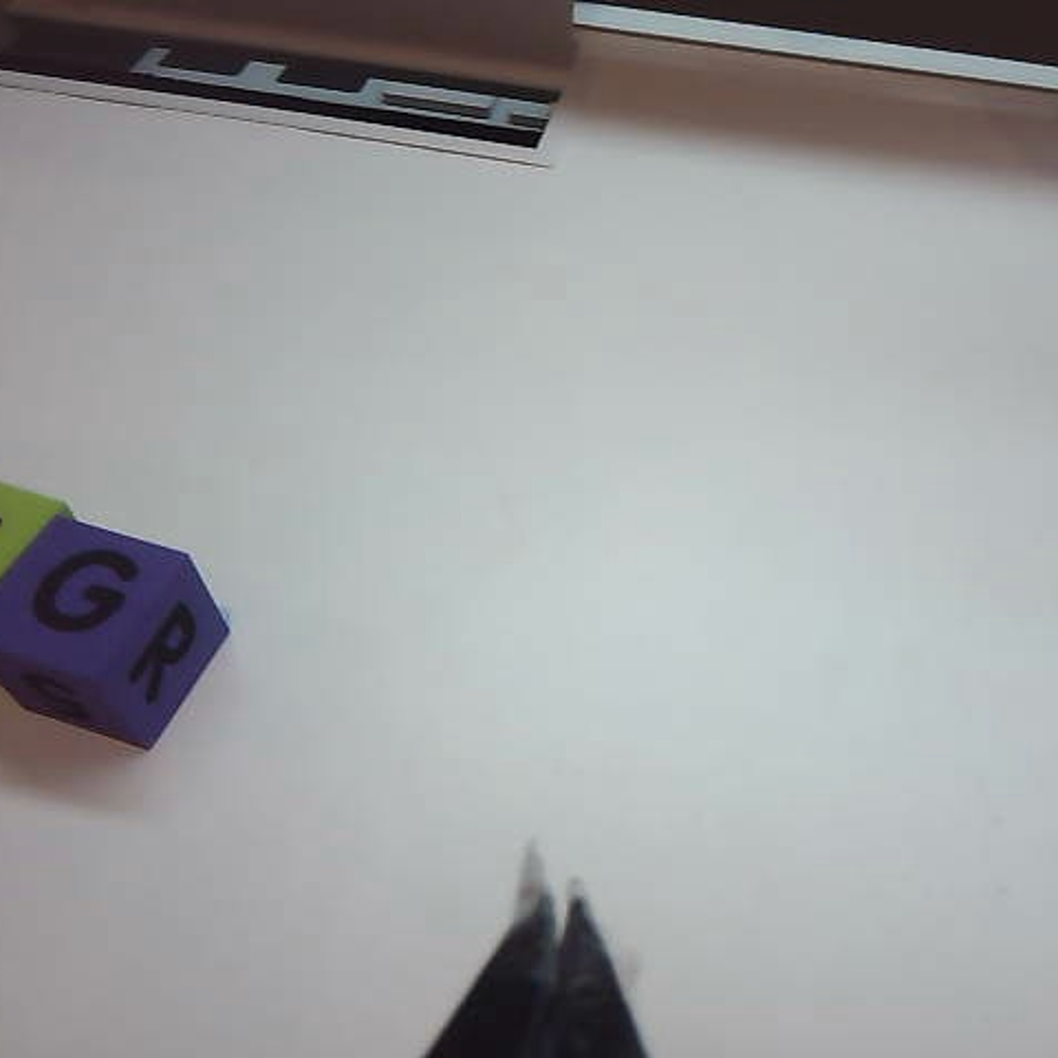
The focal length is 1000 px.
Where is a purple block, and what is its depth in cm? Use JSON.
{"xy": [100, 629], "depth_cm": 31.4}
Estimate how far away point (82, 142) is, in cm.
55.4
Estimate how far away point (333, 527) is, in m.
0.405
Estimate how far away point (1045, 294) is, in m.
0.518
